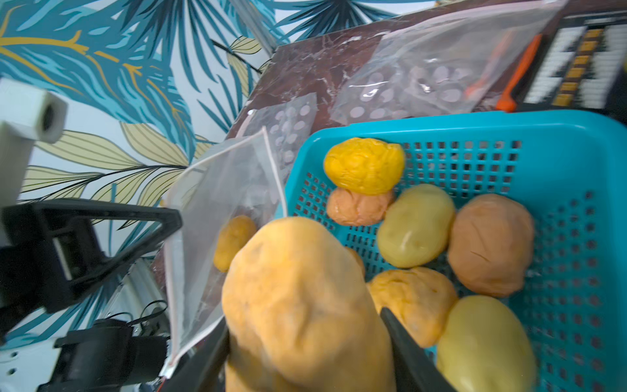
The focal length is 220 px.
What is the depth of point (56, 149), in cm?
45.4
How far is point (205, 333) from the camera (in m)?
0.19
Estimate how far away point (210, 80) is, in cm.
65.0
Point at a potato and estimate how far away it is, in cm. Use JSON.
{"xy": [298, 288], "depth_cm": 7.1}
